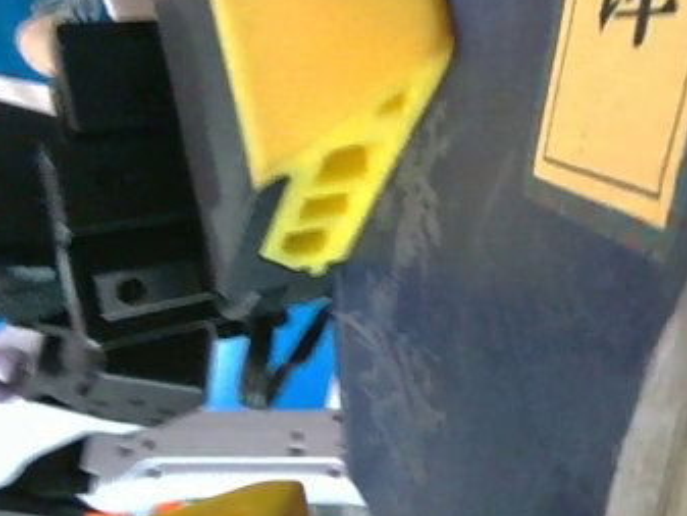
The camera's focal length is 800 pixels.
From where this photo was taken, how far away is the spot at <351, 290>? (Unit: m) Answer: 0.152 metres
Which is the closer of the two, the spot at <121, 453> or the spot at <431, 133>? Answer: the spot at <431, 133>
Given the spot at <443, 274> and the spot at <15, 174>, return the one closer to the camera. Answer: the spot at <443, 274>
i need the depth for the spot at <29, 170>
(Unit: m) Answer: 0.231 metres
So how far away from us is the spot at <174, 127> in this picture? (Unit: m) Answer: 0.174 metres
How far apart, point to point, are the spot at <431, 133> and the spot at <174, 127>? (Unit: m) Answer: 0.077 metres
